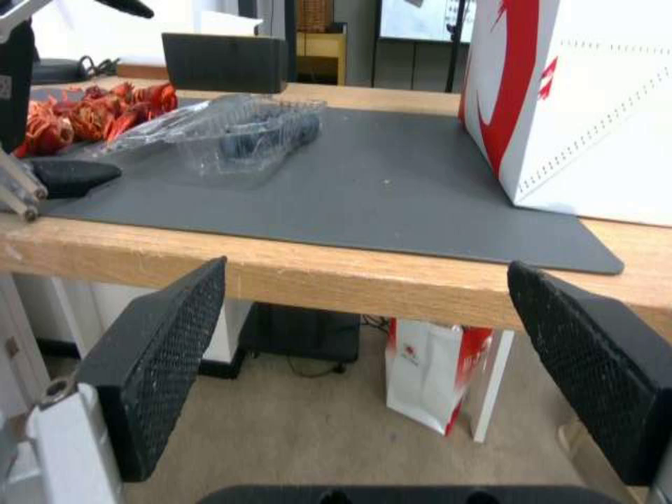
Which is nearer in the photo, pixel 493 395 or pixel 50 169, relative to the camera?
pixel 50 169

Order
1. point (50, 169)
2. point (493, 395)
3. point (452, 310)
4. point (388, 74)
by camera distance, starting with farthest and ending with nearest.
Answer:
point (388, 74), point (493, 395), point (50, 169), point (452, 310)

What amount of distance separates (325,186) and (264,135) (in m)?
0.066

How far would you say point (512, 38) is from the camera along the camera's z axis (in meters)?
0.296

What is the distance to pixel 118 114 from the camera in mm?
407

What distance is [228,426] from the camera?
1.061 m

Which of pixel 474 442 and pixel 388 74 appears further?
pixel 388 74

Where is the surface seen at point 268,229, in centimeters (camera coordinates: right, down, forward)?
(-4.9, -1.3, 24.5)

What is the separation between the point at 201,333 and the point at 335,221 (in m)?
0.166

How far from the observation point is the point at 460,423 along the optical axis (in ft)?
3.577

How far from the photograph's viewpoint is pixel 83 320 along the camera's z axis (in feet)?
3.548

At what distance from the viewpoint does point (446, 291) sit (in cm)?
20.4

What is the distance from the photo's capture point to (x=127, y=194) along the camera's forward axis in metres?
0.281

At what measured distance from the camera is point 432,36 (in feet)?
7.321

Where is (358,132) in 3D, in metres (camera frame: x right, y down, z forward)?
(0.030, -0.122, 0.456)

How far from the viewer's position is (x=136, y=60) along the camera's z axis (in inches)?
31.25

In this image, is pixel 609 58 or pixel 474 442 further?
pixel 474 442

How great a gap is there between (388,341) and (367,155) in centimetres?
75.9

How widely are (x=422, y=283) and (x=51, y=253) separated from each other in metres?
0.246

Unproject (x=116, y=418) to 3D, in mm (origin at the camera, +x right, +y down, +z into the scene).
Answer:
(-44, 25, 67)

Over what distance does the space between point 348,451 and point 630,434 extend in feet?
3.382

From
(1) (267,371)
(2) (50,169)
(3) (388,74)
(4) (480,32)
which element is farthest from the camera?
(3) (388,74)

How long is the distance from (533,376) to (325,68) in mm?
1818
